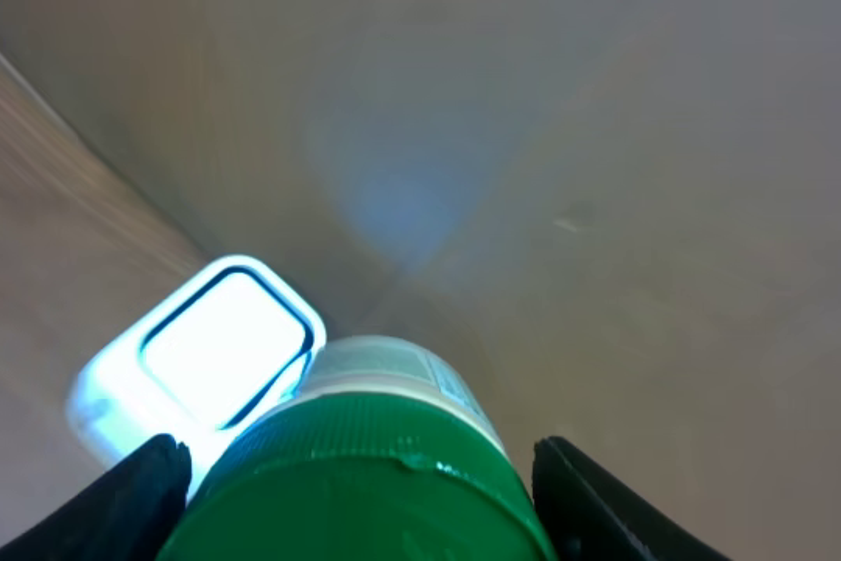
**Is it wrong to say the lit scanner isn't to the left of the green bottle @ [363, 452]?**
yes

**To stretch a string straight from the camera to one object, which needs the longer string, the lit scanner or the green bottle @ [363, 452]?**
the lit scanner

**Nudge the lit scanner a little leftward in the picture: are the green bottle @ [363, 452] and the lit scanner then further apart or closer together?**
further apart

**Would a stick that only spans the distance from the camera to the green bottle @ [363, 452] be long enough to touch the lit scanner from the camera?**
no

